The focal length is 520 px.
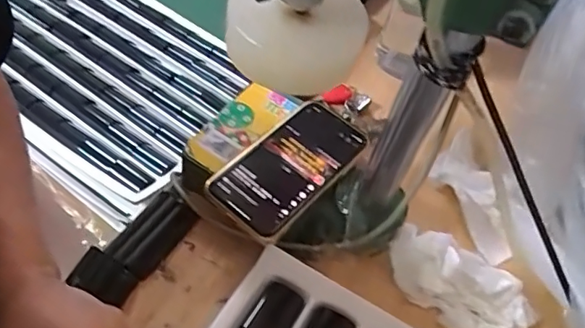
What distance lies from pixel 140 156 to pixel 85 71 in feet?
0.66

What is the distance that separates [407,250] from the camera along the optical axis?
451 millimetres

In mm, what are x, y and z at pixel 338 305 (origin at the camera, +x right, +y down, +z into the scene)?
(37, 114, 422)

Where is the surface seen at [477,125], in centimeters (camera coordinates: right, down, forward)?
(18.4, -3.8, 52.2)

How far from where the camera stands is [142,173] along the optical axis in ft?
2.42

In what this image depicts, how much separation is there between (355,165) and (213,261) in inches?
6.08

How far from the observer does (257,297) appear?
0.42 metres

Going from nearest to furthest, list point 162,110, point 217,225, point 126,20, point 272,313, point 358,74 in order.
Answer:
point 272,313, point 217,225, point 358,74, point 162,110, point 126,20

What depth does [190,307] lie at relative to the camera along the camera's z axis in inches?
16.57

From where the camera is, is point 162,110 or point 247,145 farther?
point 162,110

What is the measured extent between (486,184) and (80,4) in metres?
0.80

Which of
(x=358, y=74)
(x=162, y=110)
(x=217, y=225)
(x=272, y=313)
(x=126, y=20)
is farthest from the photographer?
(x=126, y=20)

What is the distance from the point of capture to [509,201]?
48.6cm

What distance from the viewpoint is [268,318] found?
40.9 centimetres

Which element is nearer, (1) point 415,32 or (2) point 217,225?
(2) point 217,225

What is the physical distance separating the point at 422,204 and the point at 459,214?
41 millimetres

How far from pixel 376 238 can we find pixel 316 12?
8.11 inches

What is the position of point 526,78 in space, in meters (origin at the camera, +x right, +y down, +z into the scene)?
(0.211, -0.077, 0.475)

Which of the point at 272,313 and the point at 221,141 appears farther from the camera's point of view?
the point at 221,141

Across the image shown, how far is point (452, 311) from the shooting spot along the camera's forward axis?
44.4 centimetres

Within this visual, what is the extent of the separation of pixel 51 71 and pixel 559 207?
749 mm

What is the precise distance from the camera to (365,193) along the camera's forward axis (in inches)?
18.12

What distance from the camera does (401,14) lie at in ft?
2.13
